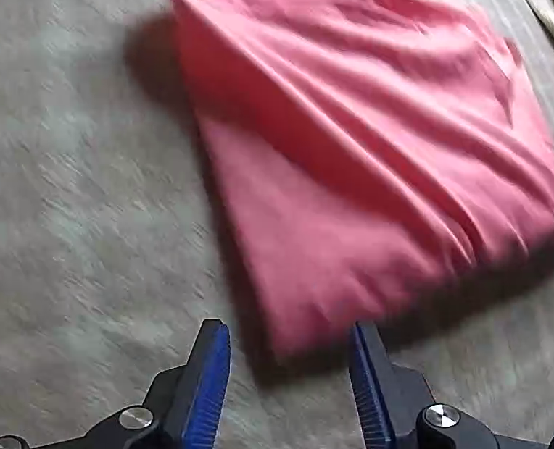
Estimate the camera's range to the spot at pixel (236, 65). 18.2 cm.
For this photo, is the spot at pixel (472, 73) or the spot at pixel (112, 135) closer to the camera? The spot at pixel (112, 135).
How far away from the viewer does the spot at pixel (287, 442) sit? 15.6 cm.
